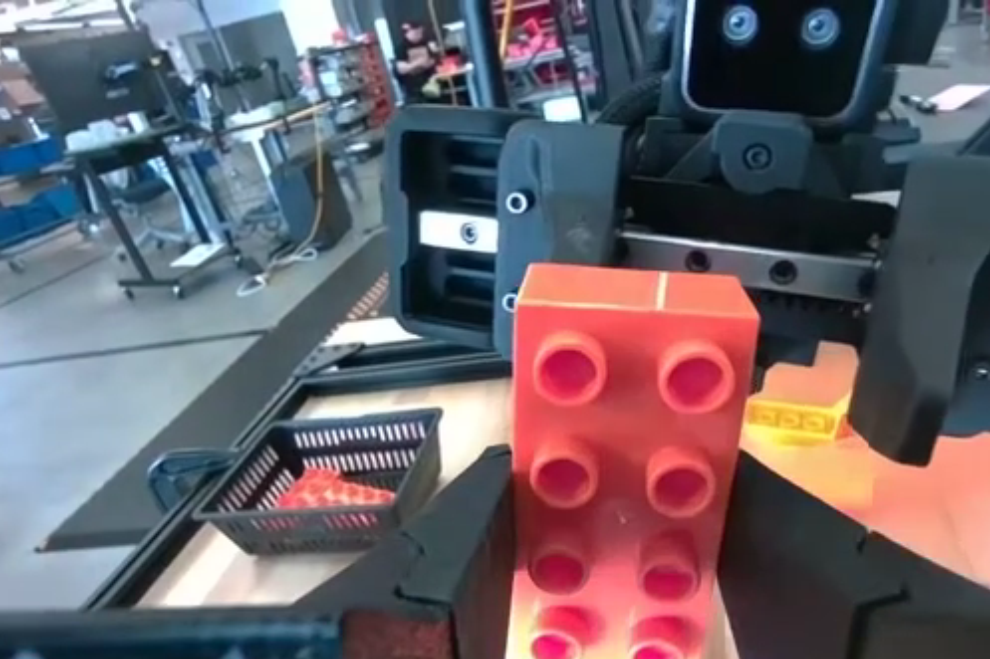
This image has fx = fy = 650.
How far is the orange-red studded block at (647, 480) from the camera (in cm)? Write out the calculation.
True span ≈ 3.1 cm
Endpoints: (514, 471), (730, 486)
Span in the image = √((730 − 514)² + (486 − 471)²) = 217 px
Depth = focal length × true span ÷ span in the image = 650 × 3.1 ÷ 217 = 9.3 cm
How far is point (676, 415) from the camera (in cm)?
8.5
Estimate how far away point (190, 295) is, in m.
3.889
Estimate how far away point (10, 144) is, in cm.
469.0
